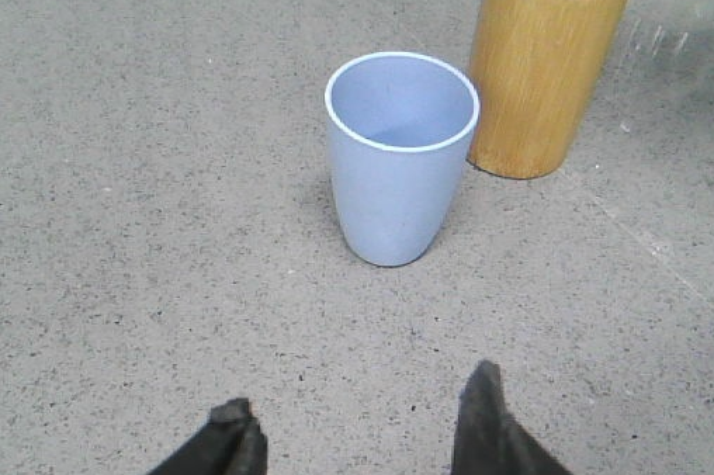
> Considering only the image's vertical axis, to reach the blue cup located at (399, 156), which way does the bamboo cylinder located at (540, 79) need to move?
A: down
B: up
A
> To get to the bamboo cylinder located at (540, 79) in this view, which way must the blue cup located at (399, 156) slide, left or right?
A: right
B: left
A
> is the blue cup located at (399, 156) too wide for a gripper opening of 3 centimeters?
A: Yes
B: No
A
